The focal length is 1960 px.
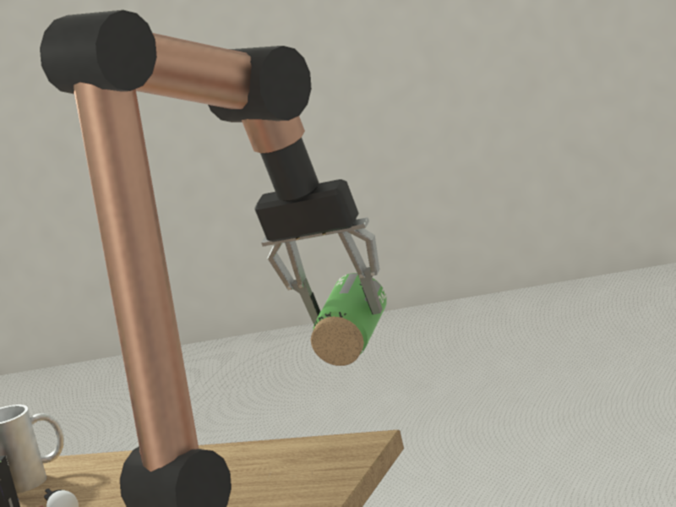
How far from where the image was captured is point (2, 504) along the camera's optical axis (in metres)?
2.497

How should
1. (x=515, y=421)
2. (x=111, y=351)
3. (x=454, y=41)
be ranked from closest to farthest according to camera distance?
(x=515, y=421)
(x=454, y=41)
(x=111, y=351)

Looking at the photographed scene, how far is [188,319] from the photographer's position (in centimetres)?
610.2

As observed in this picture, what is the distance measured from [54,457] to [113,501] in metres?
0.170

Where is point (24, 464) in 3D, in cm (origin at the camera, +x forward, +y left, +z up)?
(259.8, 41.6, -28.0)

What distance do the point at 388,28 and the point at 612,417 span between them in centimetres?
152.7

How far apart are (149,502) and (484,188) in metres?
3.833

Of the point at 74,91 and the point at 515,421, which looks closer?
the point at 74,91

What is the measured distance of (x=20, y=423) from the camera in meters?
2.589

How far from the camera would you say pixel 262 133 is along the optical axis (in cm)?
218.1

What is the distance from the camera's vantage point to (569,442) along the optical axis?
4.684 m

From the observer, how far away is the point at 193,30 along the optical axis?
5.823 m

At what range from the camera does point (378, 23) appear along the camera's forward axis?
5738 millimetres

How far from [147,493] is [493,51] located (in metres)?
3.781

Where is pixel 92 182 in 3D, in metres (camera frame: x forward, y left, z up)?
(2.038, 0.256, 0.074)

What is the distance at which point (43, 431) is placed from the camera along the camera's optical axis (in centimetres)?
562.4

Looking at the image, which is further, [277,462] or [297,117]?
[277,462]
